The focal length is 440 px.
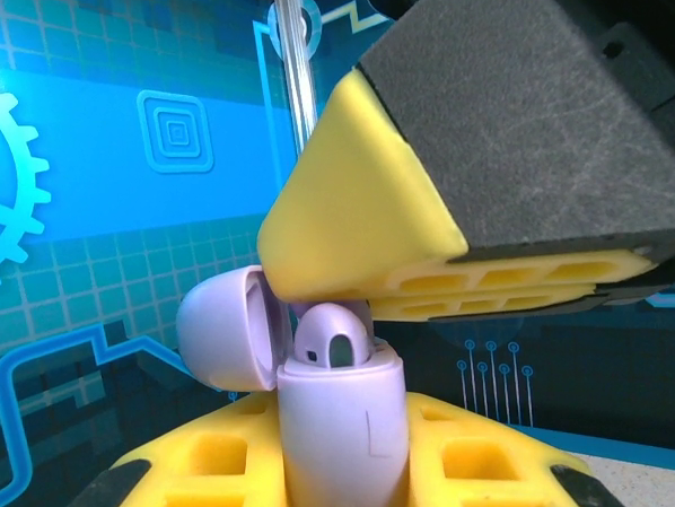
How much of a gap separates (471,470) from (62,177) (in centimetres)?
57.9

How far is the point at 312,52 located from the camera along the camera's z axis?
0.829m

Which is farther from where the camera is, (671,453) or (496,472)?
(671,453)

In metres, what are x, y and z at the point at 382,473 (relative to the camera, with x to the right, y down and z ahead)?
(0.006, 0.031, 0.061)

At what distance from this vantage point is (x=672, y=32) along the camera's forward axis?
0.065m

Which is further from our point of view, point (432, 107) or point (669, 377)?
point (669, 377)

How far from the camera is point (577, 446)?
63.9 centimetres

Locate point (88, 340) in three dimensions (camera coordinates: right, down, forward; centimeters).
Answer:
(-30.0, 10.5, 52.9)

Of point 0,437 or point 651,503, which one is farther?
point 651,503

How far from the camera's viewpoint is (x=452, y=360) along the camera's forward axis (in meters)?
0.779

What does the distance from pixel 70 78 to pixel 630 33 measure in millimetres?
619

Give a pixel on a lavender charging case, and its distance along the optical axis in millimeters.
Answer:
(343, 426), 60 millimeters

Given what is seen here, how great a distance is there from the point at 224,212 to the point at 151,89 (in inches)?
8.02

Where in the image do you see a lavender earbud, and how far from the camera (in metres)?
[332,341], 0.064 metres

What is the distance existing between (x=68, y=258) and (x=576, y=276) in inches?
22.53

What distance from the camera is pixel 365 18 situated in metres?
0.757

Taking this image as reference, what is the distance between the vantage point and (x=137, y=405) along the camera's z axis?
570 mm

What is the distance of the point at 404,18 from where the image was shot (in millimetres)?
67

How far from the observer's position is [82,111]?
1.774ft
